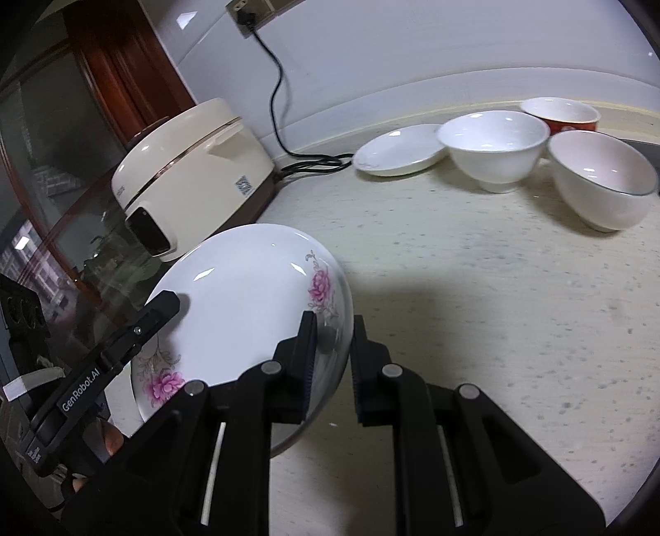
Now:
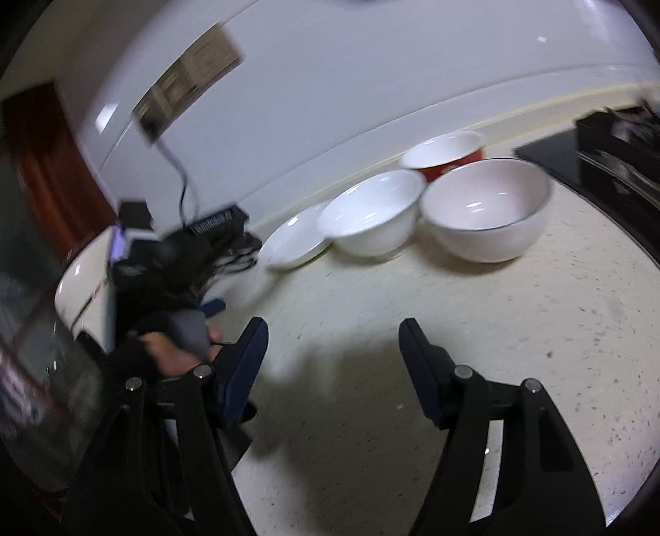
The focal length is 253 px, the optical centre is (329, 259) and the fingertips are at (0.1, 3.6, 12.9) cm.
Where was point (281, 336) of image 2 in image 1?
[374, 239]
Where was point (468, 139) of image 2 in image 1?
[585, 111]
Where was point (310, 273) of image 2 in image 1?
[411, 186]
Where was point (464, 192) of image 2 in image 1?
[582, 154]
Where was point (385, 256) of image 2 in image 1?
[495, 188]
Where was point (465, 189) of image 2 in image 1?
[583, 151]
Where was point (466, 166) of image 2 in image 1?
[588, 132]
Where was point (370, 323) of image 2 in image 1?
[476, 246]
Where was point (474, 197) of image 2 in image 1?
[590, 162]
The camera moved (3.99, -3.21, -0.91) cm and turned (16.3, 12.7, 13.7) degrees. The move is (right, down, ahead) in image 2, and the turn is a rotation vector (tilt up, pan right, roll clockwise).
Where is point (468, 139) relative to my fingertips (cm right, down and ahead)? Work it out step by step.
Match in image 1: (585, 111)
Lens distortion: too large to triangulate
Estimated depth: about 24.1 cm
Right of the camera: about 16.4 cm
Down from the camera: about -14.1 cm
Offset = (right, down, depth) - fingertips = (16.4, -14.1, 24.1) - (0.1, 3.6, 12.9) = (16.3, -17.7, 11.2) cm
If I closed now, would that point be between the fingertips? no
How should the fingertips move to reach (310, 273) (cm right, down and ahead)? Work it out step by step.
Match in image 1: (411, 186)
Lens distortion: too large to triangulate
Estimated depth: about 29.8 cm
Right of the camera: about -2.2 cm
Down from the camera: about 1.8 cm
Offset = (right, down, depth) - fingertips = (-2.2, 1.8, 29.8) - (0.1, 3.6, 12.9) = (-2.3, -1.8, 16.9) cm
If I closed now, would that point be between the fingertips? no
